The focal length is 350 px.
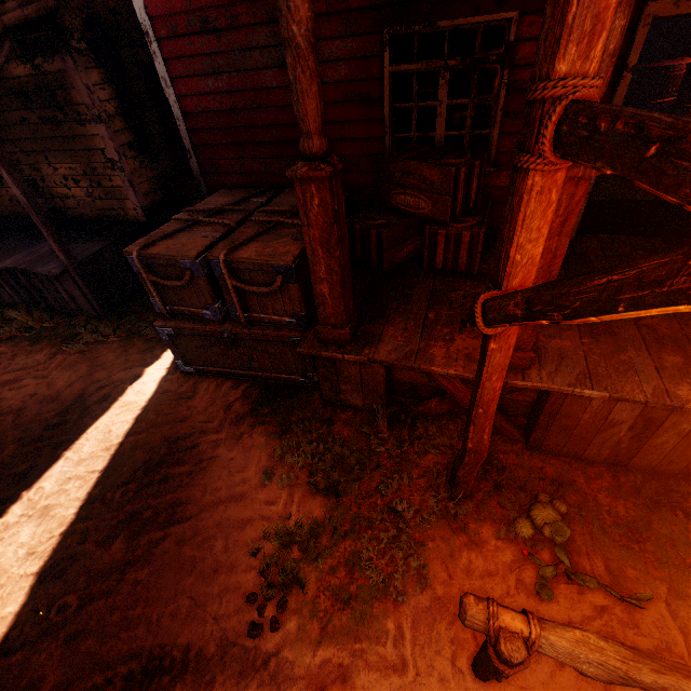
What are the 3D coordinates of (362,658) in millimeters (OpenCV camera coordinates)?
(120, 2241, 2477)

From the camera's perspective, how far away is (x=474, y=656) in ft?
7.69

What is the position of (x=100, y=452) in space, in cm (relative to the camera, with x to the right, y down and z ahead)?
(-285, 125, 402)

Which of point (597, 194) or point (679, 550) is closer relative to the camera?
point (679, 550)

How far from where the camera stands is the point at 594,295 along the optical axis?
1056 millimetres

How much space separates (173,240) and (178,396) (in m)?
2.01

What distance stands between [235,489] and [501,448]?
2765 mm

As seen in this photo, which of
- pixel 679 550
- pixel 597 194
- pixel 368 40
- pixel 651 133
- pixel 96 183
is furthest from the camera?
pixel 96 183

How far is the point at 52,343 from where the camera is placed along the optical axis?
5719 mm

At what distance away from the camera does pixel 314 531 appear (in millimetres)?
3059

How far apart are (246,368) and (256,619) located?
2677 mm

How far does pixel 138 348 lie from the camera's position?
5434 millimetres

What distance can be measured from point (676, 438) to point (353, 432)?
2.86 meters

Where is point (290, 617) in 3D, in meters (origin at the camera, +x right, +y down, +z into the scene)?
(-0.42, 2.11, 2.68)

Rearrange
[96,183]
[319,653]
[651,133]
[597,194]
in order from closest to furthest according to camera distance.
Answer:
[651,133], [319,653], [597,194], [96,183]

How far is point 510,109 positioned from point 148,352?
5.90m

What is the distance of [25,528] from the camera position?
11.3ft

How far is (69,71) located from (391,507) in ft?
25.0

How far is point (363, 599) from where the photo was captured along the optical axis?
2.71 metres

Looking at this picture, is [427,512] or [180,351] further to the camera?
[180,351]

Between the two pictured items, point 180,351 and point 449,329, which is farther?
point 180,351

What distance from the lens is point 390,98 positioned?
4.38m

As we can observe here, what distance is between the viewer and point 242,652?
256 centimetres
